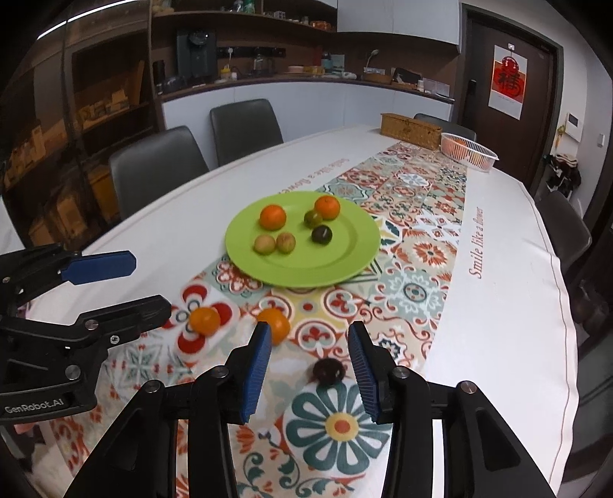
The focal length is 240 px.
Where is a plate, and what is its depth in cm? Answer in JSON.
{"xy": [313, 265], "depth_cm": 30.0}
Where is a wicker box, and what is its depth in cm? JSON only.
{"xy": [399, 126], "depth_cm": 81.3}
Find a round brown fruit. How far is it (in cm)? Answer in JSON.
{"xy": [286, 241], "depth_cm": 30.0}
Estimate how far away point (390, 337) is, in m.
0.231
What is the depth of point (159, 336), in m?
0.223
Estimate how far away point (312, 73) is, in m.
1.568
